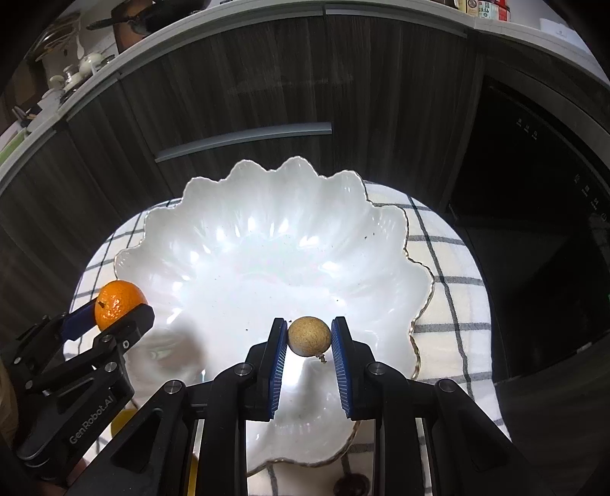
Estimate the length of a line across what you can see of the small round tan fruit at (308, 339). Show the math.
Physical size ≈ 2.2 cm
Edge pixels: (304, 357), (315, 317)
Apparent size = √((315 - 304)² + (357 - 317)²) = 41 px
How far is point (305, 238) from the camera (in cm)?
25.0
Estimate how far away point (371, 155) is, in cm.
62.5
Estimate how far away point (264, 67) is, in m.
0.419
